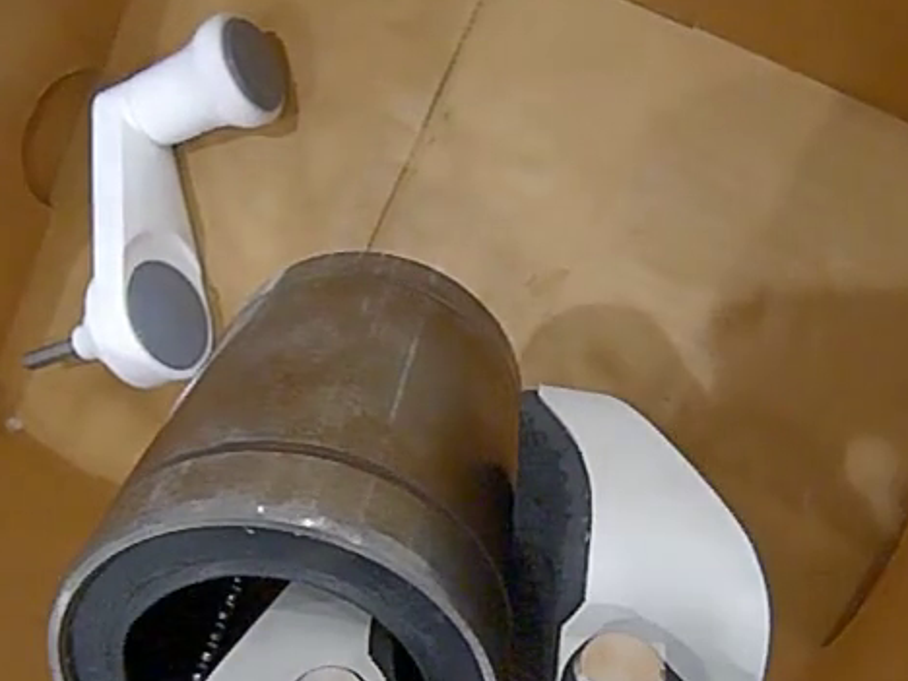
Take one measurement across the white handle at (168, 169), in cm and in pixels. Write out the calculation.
Actual span: about 10.7 cm
Edge pixels: (109, 369), (214, 16)
Apparent span = sqrt((214 - 109)^2 + (369 - 16)^2) = 368 px
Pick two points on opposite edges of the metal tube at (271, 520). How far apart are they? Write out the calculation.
Actual span: about 4.4 cm
Edge pixels: (116, 498), (510, 556)
Apparent span = sqrt((510 - 116)^2 + (556 - 498)^2) = 398 px
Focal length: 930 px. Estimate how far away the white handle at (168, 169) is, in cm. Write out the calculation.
Distance from the camera = focal length * actual span / apparent span = 930 * 10.7 / 368 = 27.0 cm
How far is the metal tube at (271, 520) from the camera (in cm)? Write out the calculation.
Distance from the camera = focal length * actual span / apparent span = 930 * 4.4 / 398 = 10.3 cm
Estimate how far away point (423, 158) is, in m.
0.282
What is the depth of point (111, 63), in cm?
30.7
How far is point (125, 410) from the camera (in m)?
0.320
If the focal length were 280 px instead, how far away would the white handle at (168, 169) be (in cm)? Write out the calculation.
Distance from the camera = focal length * actual span / apparent span = 280 * 10.7 / 368 = 8.1 cm
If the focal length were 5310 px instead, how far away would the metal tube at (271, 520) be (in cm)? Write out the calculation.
Distance from the camera = focal length * actual span / apparent span = 5310 * 4.4 / 398 = 58.7 cm
